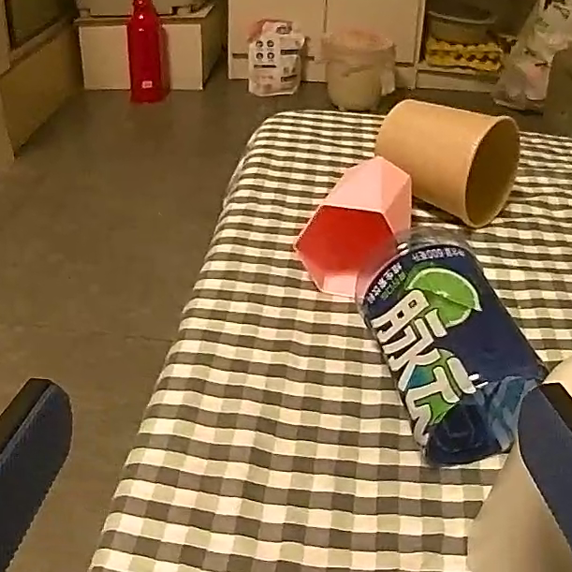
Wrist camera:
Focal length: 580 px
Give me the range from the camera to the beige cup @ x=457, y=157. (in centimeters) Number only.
38.7
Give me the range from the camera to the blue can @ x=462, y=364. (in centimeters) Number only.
22.5
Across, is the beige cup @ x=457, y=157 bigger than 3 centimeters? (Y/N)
Y
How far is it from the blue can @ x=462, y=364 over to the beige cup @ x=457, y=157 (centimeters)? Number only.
19.7
